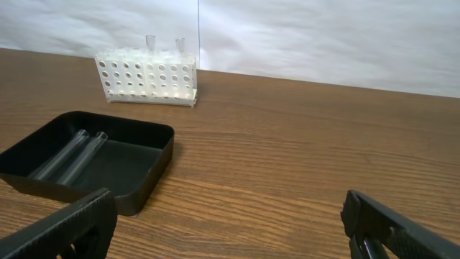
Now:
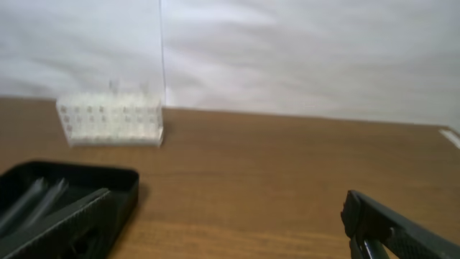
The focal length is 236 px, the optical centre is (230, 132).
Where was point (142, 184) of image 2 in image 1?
[177, 141]
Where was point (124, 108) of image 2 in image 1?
[160, 66]
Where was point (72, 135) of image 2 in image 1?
[110, 90]
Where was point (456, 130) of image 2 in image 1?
out of view
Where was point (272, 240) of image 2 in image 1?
[306, 207]
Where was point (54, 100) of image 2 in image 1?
[93, 57]
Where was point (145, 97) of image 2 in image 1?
[181, 55]
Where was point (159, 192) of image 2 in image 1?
[192, 151]
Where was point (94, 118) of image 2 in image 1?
[131, 74]
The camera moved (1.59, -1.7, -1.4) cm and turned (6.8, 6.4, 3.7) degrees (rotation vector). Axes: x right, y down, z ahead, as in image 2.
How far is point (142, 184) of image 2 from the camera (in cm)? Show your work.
In image 1: (177, 141)
Lens distortion: small
Corrected for the turn = (177, 141) rotated by (-6.8, -6.4, -3.7) degrees = (149, 175)
Shift in y = 175 - 184 = -9 px, too small to triangulate
Depth ≈ 37.5 cm
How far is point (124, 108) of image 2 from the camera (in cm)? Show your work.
In image 1: (160, 66)
Lens distortion: small
Corrected for the turn = (160, 66) rotated by (-6.8, -6.4, -3.7) degrees = (129, 99)
Shift in y = 99 - 108 = -9 px, too small to triangulate
Depth ≈ 43.8 cm
